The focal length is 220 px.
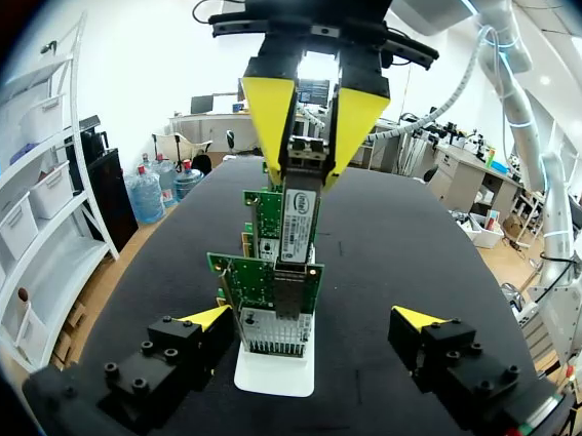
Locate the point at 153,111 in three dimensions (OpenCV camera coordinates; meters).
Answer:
(-1.595, -1.230, 1.881)

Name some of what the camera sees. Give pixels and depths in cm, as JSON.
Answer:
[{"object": "metal network port", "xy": [288, 295], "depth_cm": 11.0}, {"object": "optical module", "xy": [299, 227], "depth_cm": 9.8}]

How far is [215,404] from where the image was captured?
142 millimetres

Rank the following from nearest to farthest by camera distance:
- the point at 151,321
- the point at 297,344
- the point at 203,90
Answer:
the point at 297,344 < the point at 151,321 < the point at 203,90

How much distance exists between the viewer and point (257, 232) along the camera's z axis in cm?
19.5

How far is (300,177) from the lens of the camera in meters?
0.091

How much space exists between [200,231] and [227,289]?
28.3cm

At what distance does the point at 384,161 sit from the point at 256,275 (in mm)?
3066

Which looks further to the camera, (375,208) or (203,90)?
(203,90)

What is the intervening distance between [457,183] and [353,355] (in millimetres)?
1992

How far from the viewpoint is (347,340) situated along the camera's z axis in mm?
215

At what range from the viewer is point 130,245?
1.341 metres

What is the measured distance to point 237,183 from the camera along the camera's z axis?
1.783 feet

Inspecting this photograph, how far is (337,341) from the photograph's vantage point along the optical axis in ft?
0.701

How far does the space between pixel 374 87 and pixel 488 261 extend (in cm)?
226.7

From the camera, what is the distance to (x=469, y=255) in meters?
0.342

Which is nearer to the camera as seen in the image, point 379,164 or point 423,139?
point 423,139

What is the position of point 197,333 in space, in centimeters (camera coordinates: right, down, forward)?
(-3.7, 4.3, 6.8)
